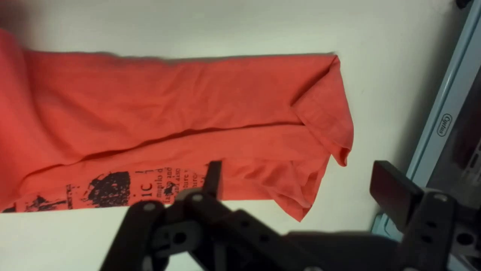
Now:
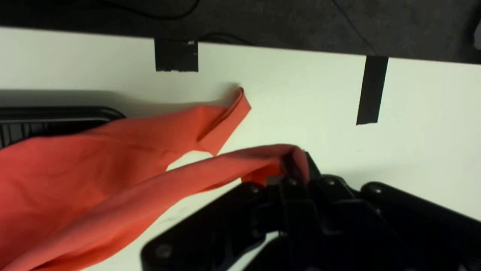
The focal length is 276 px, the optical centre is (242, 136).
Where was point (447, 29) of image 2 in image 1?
out of view
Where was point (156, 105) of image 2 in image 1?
out of view
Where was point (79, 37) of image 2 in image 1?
out of view
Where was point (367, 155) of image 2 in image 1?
out of view
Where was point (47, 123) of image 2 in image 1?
out of view
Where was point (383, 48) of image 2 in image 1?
out of view
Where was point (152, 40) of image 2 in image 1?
out of view
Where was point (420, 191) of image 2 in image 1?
out of view
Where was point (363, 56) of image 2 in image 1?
out of view
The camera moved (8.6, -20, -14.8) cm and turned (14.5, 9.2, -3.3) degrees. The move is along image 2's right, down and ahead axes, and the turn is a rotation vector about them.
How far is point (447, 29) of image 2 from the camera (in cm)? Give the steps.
Same point in image 1: out of view, so can't triangulate
Depth ≈ 157.6 cm
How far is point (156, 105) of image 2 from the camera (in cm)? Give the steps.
Same point in image 1: out of view, so can't triangulate
Depth ≈ 33.2 cm
